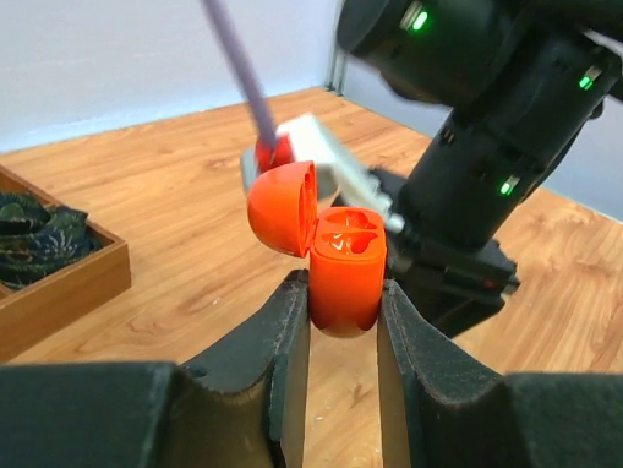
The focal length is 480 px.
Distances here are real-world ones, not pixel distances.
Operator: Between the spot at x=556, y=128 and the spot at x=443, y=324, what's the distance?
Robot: 13.6 cm.
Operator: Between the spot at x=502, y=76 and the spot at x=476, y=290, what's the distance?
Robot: 11.4 cm.
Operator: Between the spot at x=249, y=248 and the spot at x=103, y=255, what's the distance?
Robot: 14.8 cm.
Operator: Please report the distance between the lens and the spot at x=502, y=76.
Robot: 20.8 cm.
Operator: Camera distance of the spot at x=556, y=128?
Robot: 20.7 cm.
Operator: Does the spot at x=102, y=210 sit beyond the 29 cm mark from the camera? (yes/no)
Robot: Yes.
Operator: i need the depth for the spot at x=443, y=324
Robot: 29.0 cm.
